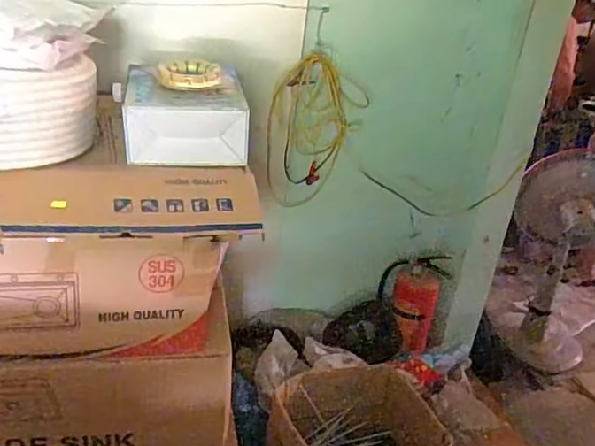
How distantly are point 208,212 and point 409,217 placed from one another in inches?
35.07

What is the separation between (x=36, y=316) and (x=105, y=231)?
0.693 feet

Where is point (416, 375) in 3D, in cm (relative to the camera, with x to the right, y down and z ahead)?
(32.6, 41.8, 150.1)

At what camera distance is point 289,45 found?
1373mm

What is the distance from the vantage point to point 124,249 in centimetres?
92.7

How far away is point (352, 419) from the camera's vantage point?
1.458 metres

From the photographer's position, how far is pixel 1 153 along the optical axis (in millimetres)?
840

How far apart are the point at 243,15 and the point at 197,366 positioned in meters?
0.837

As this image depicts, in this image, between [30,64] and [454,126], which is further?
[454,126]

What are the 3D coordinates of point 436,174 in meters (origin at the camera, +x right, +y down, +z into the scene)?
(0.427, -0.149, 1.690)

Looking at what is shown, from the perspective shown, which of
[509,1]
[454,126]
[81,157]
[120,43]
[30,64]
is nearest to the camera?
[30,64]

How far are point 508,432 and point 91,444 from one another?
1.132 m

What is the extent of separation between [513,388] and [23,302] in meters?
1.597

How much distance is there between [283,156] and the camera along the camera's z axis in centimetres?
148.0

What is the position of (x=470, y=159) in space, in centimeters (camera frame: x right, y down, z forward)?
(50.8, -18.6, 161.1)

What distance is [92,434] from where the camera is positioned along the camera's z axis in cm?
109.2

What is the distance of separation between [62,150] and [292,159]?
2.252 feet

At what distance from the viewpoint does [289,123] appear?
4.759ft

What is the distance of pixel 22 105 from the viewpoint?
840 mm

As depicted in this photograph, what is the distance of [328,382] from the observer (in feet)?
4.933

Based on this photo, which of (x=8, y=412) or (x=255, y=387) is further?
(x=255, y=387)

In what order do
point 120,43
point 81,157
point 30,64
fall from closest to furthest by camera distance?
point 30,64 < point 81,157 < point 120,43

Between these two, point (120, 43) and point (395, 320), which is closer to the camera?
point (120, 43)
